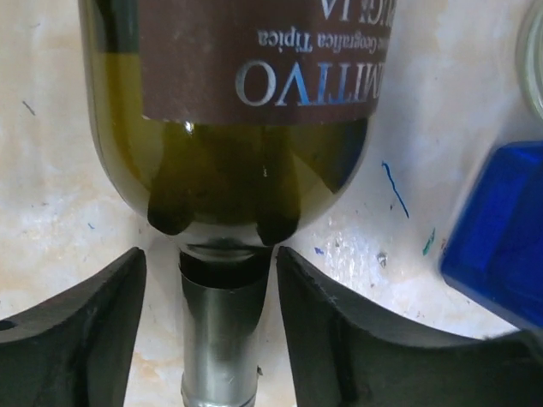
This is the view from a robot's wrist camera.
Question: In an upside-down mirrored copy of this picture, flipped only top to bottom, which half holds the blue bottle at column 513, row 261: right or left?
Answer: Right.

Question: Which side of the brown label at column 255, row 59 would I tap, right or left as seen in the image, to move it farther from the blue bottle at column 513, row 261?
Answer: Right.

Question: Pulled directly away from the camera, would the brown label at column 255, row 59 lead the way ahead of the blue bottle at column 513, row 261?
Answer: No.

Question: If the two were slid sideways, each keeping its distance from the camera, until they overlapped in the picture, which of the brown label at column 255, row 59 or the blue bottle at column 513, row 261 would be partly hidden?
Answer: The blue bottle.

